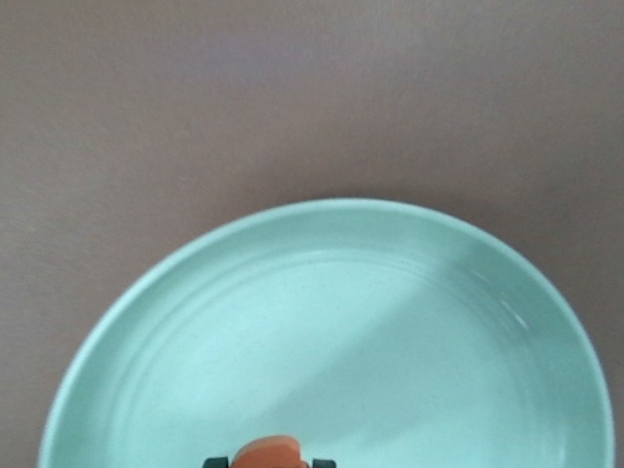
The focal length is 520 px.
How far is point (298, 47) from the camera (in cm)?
17.8
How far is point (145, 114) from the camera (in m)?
0.175
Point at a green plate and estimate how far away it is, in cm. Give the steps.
Pixel: (376, 331)
Edges: (80, 349), (610, 423)
Apparent size = √((610 - 80)² + (423 - 349)²) = 535 px
Actual size ≈ 18.2 cm
Depth = focal length × actual size / apparent size = 520 × 18.2 / 535 = 17.7 cm
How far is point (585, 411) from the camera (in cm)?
18.8
